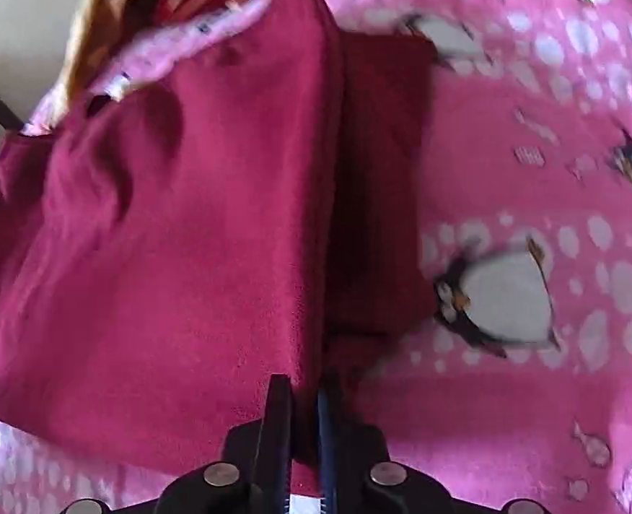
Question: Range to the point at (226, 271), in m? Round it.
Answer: 0.18m

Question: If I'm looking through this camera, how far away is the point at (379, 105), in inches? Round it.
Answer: 7in

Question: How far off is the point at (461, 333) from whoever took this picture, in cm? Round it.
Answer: 16cm

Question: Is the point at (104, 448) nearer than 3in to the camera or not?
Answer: no

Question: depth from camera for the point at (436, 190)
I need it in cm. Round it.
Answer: 19cm

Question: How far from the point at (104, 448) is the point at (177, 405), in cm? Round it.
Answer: 6cm

